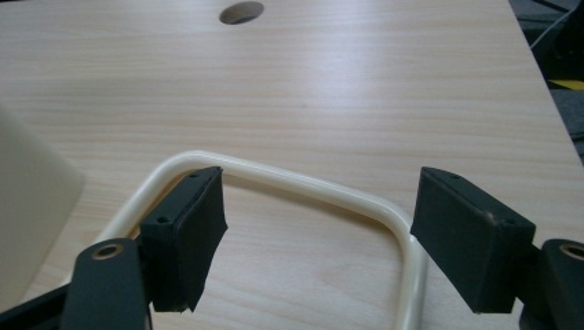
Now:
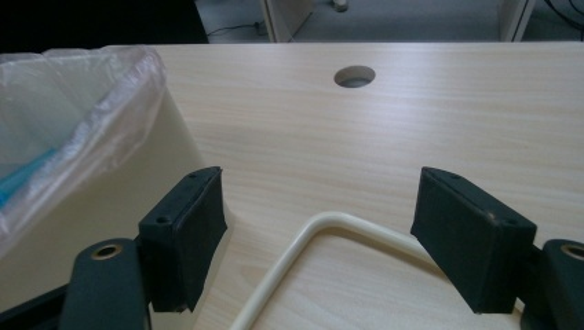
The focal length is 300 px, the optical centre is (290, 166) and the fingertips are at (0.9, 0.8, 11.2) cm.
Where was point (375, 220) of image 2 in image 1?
[244, 156]
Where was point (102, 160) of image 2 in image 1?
out of view
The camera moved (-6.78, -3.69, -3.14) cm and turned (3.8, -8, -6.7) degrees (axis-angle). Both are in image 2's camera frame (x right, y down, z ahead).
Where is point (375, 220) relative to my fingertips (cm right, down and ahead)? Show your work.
Match in image 1: (244, 156)
Lens distortion: small
With the camera's turn undone = (244, 156) rotated by (-3.8, 8, 6.7) degrees = (286, 173)
Disparity in x = 286 − 375 = -89 px
Pixels from centre = 286 − 290 = -4 px
Depth = (focal length × move right − pixels from centre × move ahead) ÷ disparity = (300 × (-6.78) − (-4) × (-3.14)) ÷ (-89) = (-2034 − 12.56) ÷ (-89) = -2046.56 ÷ (-89) = 23.0 cm
Right of the camera = (x − centre x) × depth ÷ focal length = (375 − 290) × 23.0 ÷ 300 = 6.5 cm
Down from the camera = (y − centre y) × depth ÷ focal length = (220 − 166) × 23.0 ÷ 300 = 4.1 cm
Offset = (right, down, depth) − fingertips = (6.5, 4.1, 23.0) − (0.9, 0.8, 11.2) = (5.6, 3.3, 11.8) cm
Between the fingers? no
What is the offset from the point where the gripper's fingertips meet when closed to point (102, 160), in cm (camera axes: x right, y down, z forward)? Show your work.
Match in image 1: out of view, so can't triangulate
Depth by eye ≈ 12.1 cm
Right of the camera = (x − centre x) × depth ÷ focal length = (102 − 290) × 12.1 ÷ 300 = -7.6 cm
Down from the camera = (y − centre y) × depth ÷ focal length = (160 − 166) × 12.1 ÷ 300 = -0.2 cm
Offset = (right, down, depth) − fingertips = (-7.6, -0.2, 12.1) − (0.9, 0.8, 11.2) = (-8.5, -1.0, 0.9) cm
Between the fingers? no
